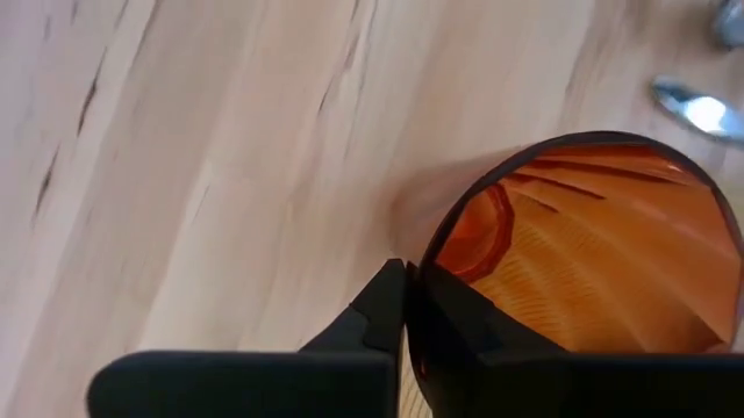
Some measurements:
In the photo, the shiny silver spoon at column 699, row 109 is found to the right of the gripper.
In the pointing direction, the distance still to close between the jaws and the shiny silver spoon at column 699, row 109 is 15.8 cm.
For the jaws to point directly at the shiny silver spoon at column 699, row 109, the camera frame direction is up.
